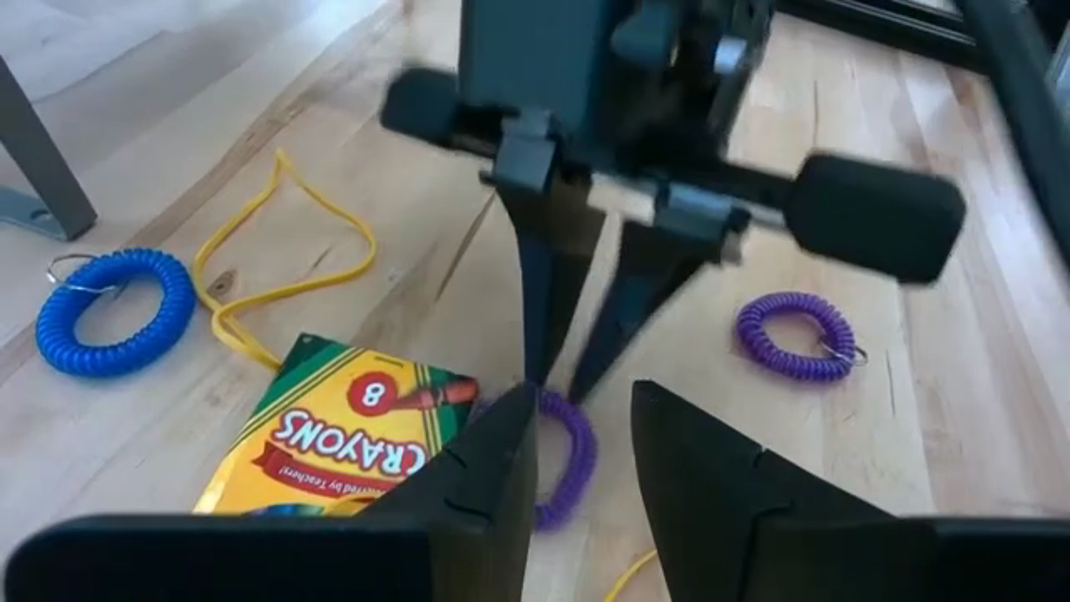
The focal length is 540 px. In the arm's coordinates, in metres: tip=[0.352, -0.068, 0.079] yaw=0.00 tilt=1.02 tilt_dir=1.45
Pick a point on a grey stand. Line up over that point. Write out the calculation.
Grey stand: at (57, 214)
Going straight down, the gripper lands at: (519, 532)
Error right in the picture ≈ -0.189 m
Error up in the picture ≈ 0.106 m
Picture right, in the arm's axes = (cos(yaw), sin(yaw)) = (cos(0.00), sin(0.00)) = (1.000, 0.000)
Picture up, in the arm's axes = (-sin(yaw), cos(yaw)) = (0.000, 1.000)
Move = error right × picture right + error up × picture up = -0.189 × (1.000, 0.000) + 0.106 × (0.000, 1.000) = (-0.189, 0.106) m
Goal = tip + move = (0.352, -0.068) + (-0.189, 0.106) = (0.163, 0.038) m
Length of the move = √((-0.189)² + 0.106²) = 0.217 m
Already lined up (within 0.02 m)? 0.217 ≥ 0.02, so no
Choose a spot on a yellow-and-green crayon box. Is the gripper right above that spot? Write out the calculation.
Yellow-and-green crayon box: at (361, 410)
Going straight down, the gripper lands at: (519, 532)
Error right in the picture ≈ -0.058 m
Error up in the picture ≈ 0.035 m
Picture right, in the arm's axes = (cos(yaw), sin(yaw)) = (cos(0.00), sin(0.00)) = (1.000, 0.000)
Picture up, in the arm's axes = (-sin(yaw), cos(yaw)) = (0.000, 1.000)
Move = error right × picture right + error up × picture up = -0.058 × (1.000, 0.000) + 0.035 × (0.000, 1.000) = (-0.058, 0.035) m
Goal = tip + move = (0.352, -0.068) + (-0.058, 0.035) = (0.294, -0.033) m
Length of the move = √((-0.058)² + 0.035²) = 0.068 m
Lined up (within 0.02 m)? 0.068 ≥ 0.02, so no
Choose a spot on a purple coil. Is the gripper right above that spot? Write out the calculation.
Purple coil: at (805, 368)
Going straight down, the gripper lands at: (519, 532)
Error right in the picture ≈ 0.124 m
Error up in the picture ≈ 0.072 m
Picture right, in the arm's axes = (cos(yaw), sin(yaw)) = (cos(0.00), sin(0.00)) = (1.000, 0.000)
Picture up, in the arm's axes = (-sin(yaw), cos(yaw)) = (0.000, 1.000)
Move = error right × picture right + error up × picture up = 0.124 × (1.000, 0.000) + 0.072 × (0.000, 1.000) = (0.124, 0.072) m
Goal = tip + move = (0.352, -0.068) + (0.124, 0.072) = (0.476, 0.004) m
Length of the move = √(0.124² + 0.072²) = 0.143 m
Lined up (within 0.02 m)? 0.143 ≥ 0.02, so no
